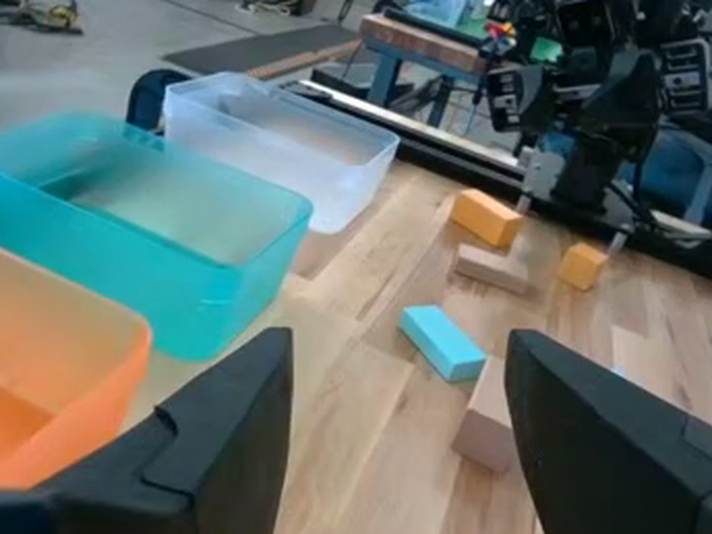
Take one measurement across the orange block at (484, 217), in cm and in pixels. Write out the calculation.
Real size ≈ 6.6 cm
Edge pixels: (455, 200), (514, 235)
Apparent size = √((514 - 455)² + (235 - 200)²) = 69 px
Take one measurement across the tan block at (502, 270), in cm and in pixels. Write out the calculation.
Real size ≈ 6.1 cm
Edge pixels: (458, 256), (526, 279)
Apparent size = √((526 - 458)² + (279 - 256)²) = 72 px
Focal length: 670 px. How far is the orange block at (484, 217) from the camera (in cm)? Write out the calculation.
Depth = focal length × real size / apparent size = 670 × 6.6 / 69 = 64.1 cm
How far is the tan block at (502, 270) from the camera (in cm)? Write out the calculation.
Depth = focal length × real size / apparent size = 670 × 6.1 / 72 = 56.8 cm
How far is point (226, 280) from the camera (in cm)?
33.6
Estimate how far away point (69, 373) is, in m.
0.30
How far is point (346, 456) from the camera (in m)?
0.34
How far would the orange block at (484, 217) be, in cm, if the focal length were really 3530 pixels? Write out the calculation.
Depth = focal length × real size / apparent size = 3530 × 6.6 / 69 = 337.7 cm
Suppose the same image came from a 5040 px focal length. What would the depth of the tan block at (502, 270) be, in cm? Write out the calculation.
Depth = focal length × real size / apparent size = 5040 × 6.1 / 72 = 427.0 cm
